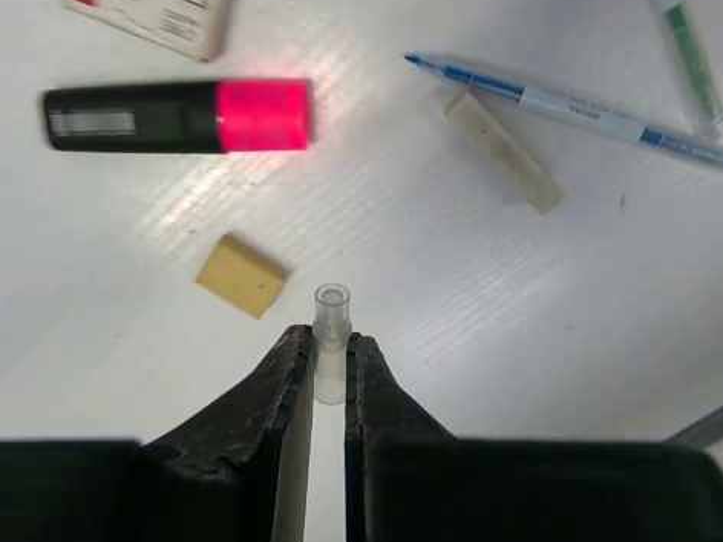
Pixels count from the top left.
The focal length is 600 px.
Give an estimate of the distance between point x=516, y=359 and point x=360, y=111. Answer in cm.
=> Roughly 12.8 centimeters
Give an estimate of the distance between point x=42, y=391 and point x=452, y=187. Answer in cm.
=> Roughly 21.7 centimeters
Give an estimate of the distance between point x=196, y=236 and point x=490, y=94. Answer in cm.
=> Roughly 13.4 centimeters
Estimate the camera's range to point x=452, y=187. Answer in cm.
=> Roughly 24.5 centimeters
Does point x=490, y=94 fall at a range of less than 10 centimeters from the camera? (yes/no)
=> No
